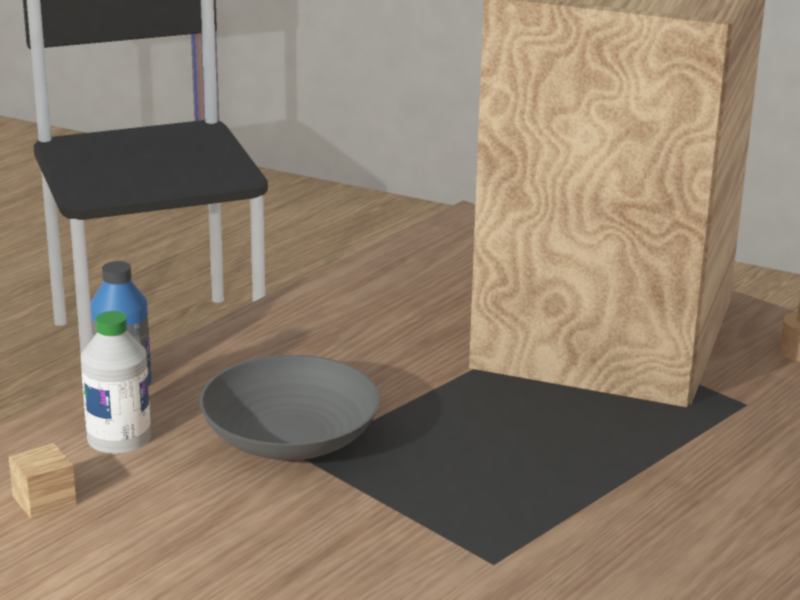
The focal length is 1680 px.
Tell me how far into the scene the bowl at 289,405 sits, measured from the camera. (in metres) 1.77 m.
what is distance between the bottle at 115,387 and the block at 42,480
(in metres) 0.13 m.
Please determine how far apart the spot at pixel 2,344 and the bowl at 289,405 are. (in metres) 2.22 m.
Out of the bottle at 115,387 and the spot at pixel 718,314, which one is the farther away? The spot at pixel 718,314.
